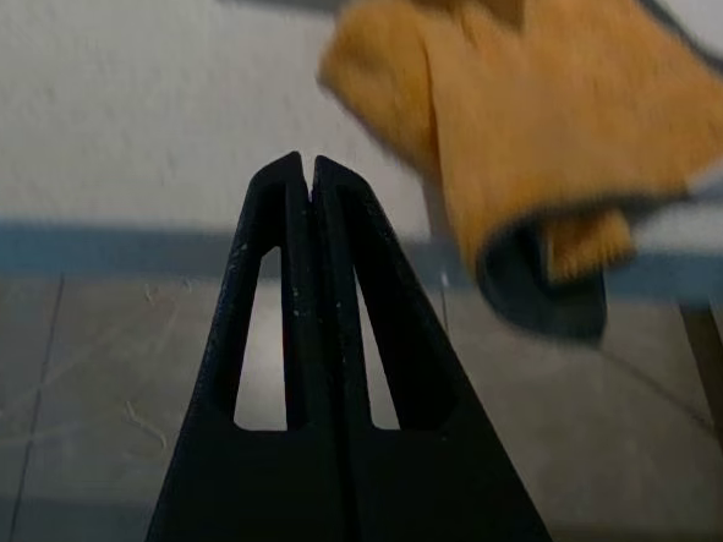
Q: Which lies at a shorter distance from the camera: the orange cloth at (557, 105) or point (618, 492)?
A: The orange cloth at (557, 105) is the nearer one.
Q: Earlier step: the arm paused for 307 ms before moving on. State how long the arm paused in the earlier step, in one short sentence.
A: The arm paused for 307 ms.
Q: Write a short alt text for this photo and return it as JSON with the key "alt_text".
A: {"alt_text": "A closed black gripper points toward a pale surface with a fuzzy orange cloth hanging over its edge, above a tiled floor."}
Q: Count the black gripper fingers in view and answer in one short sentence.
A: There are two black gripper fingers in view.
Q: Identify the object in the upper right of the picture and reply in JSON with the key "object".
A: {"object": "orange cloth with a dark edge"}
